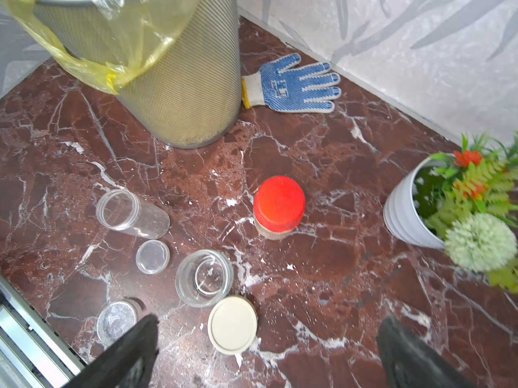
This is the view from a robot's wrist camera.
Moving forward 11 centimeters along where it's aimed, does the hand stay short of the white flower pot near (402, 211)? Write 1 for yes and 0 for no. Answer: 1
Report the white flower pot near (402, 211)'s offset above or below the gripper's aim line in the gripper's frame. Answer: Down: 3.1 inches
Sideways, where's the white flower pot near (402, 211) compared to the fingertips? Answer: Right: 8.0 inches
